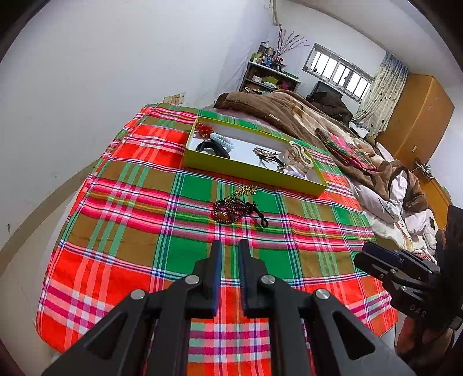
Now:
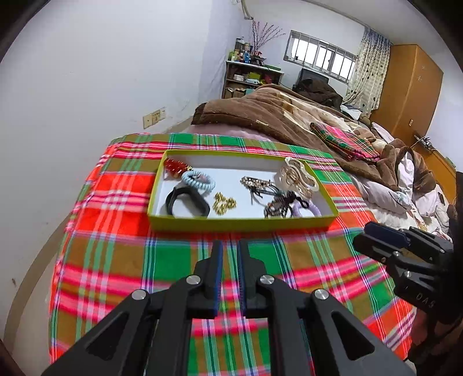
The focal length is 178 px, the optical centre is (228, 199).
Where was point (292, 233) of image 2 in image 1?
[289, 191]
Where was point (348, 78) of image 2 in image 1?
[362, 97]
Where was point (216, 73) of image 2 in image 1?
[237, 71]
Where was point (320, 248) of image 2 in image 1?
[310, 207]
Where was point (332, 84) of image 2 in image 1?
[344, 101]
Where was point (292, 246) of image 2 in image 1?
[288, 199]
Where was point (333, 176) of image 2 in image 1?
[328, 168]
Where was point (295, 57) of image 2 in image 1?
[314, 69]
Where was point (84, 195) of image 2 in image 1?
[121, 136]
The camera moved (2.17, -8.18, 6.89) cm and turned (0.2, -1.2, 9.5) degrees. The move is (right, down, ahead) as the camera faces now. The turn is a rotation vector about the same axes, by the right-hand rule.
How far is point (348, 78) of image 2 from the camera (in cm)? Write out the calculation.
Same point in image 1: (362, 97)
Lens distortion: too large to triangulate
Estimated depth ≈ 168.3 cm
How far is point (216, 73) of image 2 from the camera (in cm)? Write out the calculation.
Same point in image 1: (237, 71)
Lens distortion: too large to triangulate
Estimated depth ≈ 168.5 cm
